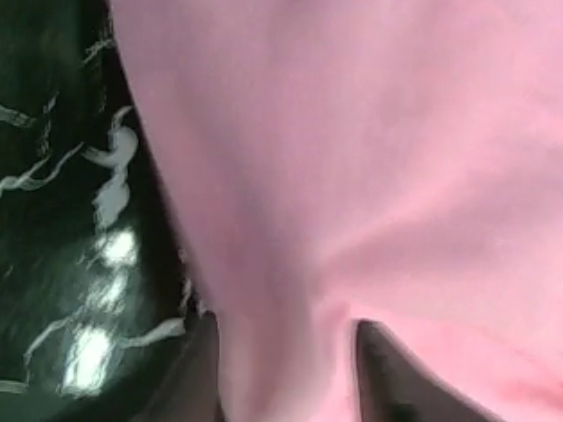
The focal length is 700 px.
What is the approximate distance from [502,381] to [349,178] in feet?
0.375

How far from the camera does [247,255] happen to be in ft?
0.712

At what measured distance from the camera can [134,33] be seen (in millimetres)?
194

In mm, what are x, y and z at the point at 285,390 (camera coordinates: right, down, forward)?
(1, 58, 223)

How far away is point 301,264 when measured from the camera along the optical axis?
0.222 meters

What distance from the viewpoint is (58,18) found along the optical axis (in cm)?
18.9

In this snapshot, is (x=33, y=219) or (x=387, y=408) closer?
(x=387, y=408)

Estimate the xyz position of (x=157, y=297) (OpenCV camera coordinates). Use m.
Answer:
(-0.039, 0.027, 0.220)

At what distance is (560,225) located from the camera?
260 mm

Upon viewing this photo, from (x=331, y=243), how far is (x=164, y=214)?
55mm

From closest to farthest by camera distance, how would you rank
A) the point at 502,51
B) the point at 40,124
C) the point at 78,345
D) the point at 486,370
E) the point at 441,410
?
the point at 441,410 → the point at 40,124 → the point at 78,345 → the point at 502,51 → the point at 486,370

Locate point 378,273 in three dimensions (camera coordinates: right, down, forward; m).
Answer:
(0.033, 0.021, 0.235)

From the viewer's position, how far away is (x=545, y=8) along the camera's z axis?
237 millimetres

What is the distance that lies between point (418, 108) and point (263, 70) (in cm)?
5.5

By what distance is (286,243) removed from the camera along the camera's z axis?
0.219 m

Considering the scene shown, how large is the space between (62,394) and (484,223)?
15.4 centimetres

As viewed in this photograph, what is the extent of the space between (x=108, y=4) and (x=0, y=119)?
42 mm

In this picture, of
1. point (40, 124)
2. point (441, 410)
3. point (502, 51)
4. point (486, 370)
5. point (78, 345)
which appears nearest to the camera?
point (441, 410)

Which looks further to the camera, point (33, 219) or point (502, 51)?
point (502, 51)

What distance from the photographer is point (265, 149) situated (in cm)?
21.3

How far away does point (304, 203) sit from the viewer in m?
0.222

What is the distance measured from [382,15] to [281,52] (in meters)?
0.035

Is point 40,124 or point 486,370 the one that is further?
point 486,370
